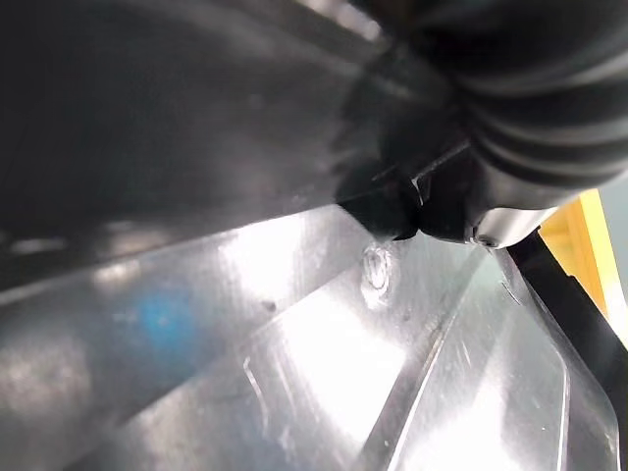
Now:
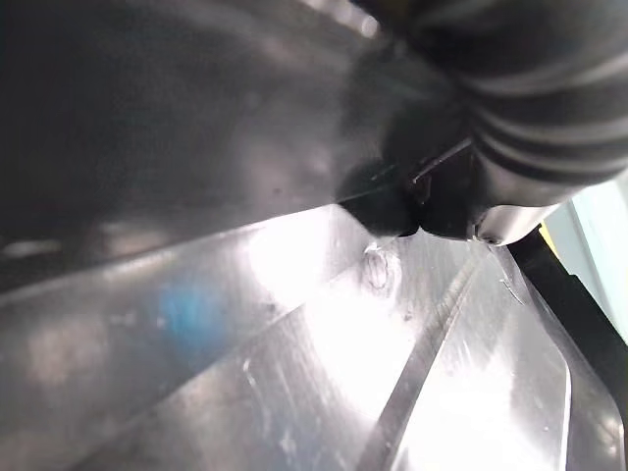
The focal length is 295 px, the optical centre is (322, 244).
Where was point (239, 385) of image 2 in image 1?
moved
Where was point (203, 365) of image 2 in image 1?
moved
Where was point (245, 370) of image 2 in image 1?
moved
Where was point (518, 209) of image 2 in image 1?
on the gripper
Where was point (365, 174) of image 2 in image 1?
on the gripper
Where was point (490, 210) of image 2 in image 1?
on the gripper
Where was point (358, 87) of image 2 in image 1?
on the gripper
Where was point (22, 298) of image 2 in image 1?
on the gripper
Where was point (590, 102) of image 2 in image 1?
on the gripper
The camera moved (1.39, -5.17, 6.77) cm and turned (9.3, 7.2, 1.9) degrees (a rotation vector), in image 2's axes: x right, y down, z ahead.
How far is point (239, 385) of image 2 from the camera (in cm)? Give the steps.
Match in image 1: it moved, so can't triangulate
Depth ~ 6.8 cm
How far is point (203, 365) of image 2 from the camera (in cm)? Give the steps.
Match in image 1: it moved, so can't triangulate
Depth ~ 6.7 cm
